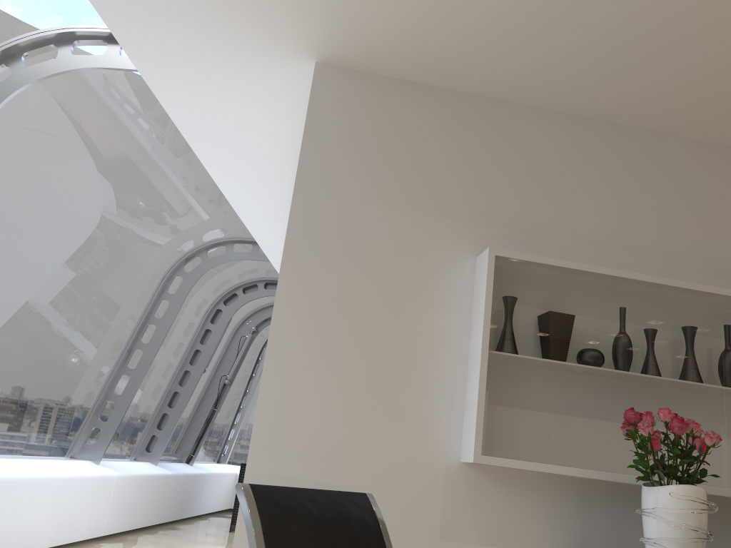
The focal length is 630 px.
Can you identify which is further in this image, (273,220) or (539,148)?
(273,220)

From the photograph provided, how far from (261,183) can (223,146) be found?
539mm

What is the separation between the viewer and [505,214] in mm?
3045

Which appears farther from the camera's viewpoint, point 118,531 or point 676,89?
point 118,531

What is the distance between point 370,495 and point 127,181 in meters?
3.95

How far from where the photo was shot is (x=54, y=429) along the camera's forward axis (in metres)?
6.01

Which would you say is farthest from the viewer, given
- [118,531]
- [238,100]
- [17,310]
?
[118,531]

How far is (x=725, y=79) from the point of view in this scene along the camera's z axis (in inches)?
112

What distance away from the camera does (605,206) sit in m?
3.14

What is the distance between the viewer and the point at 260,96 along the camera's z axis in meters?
3.47

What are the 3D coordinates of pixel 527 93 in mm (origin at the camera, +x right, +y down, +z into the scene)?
(800, -896, 3133)

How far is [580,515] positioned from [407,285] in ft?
4.07

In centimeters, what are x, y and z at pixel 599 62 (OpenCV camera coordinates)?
(105, -95, 284)

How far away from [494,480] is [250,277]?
20.0 feet

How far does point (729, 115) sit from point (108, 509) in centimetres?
622

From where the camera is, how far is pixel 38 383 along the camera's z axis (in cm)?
549

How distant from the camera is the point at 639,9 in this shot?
2503 mm

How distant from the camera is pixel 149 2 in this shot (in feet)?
9.30

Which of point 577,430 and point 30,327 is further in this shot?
point 30,327

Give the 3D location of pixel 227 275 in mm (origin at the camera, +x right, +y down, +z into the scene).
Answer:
(-1749, 14, 8014)

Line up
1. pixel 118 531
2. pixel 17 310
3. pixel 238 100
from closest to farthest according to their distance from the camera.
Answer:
pixel 238 100 → pixel 17 310 → pixel 118 531

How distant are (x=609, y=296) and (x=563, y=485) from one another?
33.6 inches

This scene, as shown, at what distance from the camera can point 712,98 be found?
9.80ft
